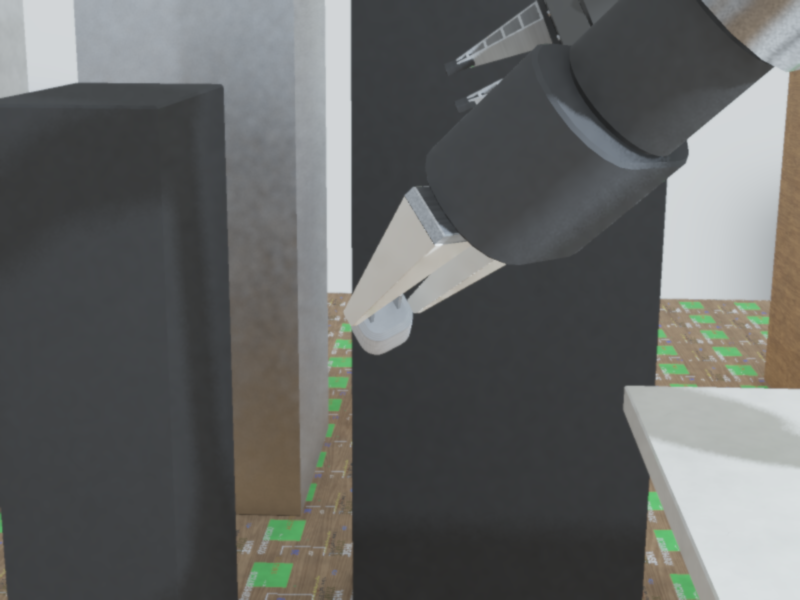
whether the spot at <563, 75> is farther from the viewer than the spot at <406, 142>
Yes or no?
No.
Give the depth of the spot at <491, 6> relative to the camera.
Around 203 cm.
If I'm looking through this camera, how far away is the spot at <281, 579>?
Around 261 cm.
